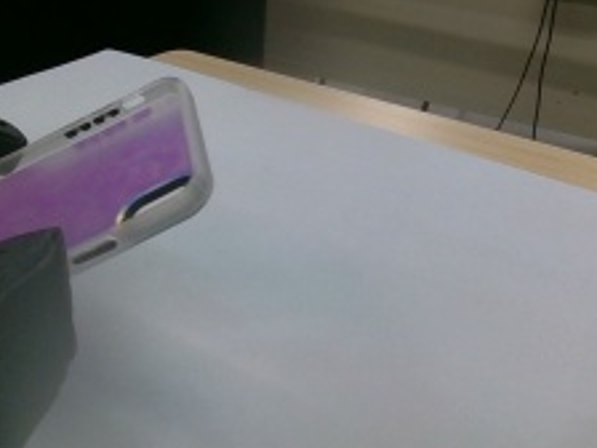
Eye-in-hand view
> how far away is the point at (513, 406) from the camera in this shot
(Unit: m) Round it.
About 0.24 metres from the camera.
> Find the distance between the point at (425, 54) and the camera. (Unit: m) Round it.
Approximately 1.54 metres.
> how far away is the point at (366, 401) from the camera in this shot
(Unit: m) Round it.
It's 0.24 metres away.
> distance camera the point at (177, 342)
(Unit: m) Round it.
Maybe 0.27 metres.
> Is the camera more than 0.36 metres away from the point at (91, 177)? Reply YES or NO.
NO.
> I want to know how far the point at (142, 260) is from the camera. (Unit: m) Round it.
The point at (142, 260) sits about 0.32 metres away.
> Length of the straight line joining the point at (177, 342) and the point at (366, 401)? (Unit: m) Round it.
It's about 0.09 metres.
